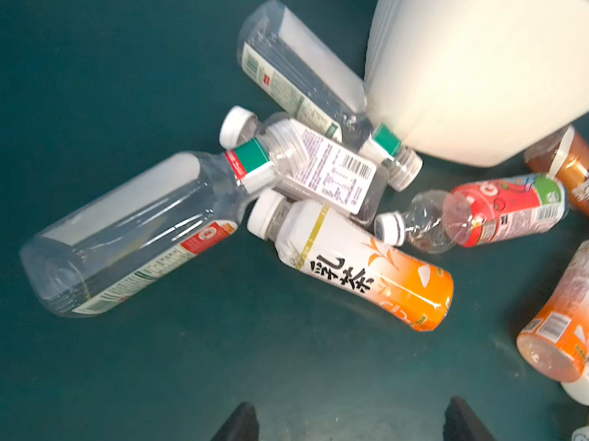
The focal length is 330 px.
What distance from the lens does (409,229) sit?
29.9 cm

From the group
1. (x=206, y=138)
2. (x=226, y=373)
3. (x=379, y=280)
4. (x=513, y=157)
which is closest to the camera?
(x=379, y=280)

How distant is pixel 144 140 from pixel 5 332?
0.174m

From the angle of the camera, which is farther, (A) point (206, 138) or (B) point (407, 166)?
(A) point (206, 138)

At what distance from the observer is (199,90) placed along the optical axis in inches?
13.99

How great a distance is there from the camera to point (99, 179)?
12.71 inches

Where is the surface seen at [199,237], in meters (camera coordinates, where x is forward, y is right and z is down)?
(0.252, -0.066, 0.012)

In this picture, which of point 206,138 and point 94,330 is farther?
point 206,138

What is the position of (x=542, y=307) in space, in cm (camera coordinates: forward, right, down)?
(30.5, 26.0, 8.6)

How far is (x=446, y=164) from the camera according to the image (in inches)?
14.33

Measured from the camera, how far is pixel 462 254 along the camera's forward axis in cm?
33.5

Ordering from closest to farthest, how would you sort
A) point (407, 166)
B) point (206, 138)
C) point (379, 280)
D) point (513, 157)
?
1. point (379, 280)
2. point (407, 166)
3. point (206, 138)
4. point (513, 157)

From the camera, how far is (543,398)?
0.994 ft

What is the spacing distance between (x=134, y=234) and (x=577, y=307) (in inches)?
15.45

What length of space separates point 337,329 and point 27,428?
238 mm

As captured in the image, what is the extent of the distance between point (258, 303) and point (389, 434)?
162 mm

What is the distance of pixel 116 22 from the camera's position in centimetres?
36.7

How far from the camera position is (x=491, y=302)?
32.6 centimetres

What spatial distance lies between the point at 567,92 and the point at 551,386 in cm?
27.8

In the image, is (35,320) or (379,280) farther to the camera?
(35,320)

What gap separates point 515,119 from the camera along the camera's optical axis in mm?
277

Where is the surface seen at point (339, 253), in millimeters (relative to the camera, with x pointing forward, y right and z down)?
(266, 39, 26)

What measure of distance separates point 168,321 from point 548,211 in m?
0.370
